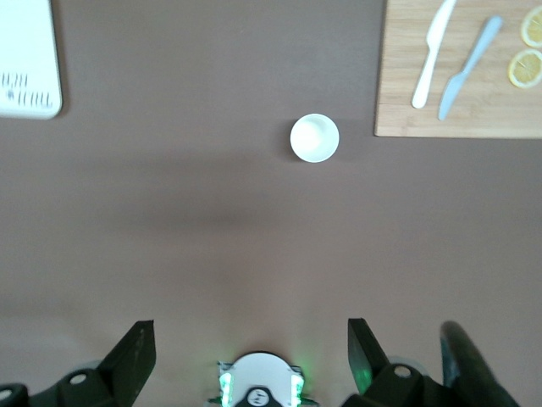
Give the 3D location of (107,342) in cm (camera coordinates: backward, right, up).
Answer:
(-72.6, -37.1, -30.9)

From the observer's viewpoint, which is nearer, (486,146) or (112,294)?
(486,146)

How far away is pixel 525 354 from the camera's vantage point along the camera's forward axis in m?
0.713

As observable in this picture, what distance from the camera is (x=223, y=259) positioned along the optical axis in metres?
0.665

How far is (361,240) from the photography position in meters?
0.648

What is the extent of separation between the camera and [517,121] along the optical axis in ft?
1.875

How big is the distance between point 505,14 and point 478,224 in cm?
36.2

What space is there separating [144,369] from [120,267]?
23.60 inches

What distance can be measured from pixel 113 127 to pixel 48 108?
116 millimetres

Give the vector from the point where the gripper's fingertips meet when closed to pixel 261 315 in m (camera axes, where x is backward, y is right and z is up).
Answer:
(-0.536, -0.014, -0.177)

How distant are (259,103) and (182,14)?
19.1cm

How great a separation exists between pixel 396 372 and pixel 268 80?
54.2cm

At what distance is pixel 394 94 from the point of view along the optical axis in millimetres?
563

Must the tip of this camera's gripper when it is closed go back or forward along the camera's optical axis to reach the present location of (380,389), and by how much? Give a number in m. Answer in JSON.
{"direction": "back", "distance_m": 0.068}

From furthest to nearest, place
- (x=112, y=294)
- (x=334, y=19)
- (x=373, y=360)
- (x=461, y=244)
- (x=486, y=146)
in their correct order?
(x=112, y=294)
(x=461, y=244)
(x=486, y=146)
(x=334, y=19)
(x=373, y=360)

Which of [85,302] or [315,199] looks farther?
[85,302]

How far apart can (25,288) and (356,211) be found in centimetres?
71.1

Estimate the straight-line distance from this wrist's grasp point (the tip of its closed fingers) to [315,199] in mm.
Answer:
478

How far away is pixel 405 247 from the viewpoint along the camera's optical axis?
65.0 cm

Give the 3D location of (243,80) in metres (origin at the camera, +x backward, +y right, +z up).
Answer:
(-0.571, -0.052, 0.218)

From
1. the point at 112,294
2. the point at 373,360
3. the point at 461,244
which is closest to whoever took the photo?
the point at 373,360

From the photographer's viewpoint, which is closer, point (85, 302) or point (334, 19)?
point (334, 19)

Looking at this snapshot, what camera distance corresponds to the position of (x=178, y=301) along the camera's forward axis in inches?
27.32

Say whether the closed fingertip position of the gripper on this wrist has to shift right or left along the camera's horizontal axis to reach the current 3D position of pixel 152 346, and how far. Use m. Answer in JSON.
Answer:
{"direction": "left", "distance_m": 0.044}

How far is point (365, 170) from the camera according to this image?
611mm

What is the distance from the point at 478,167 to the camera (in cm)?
60.3

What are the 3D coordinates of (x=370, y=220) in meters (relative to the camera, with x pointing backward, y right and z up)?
(-0.637, 0.189, -0.029)
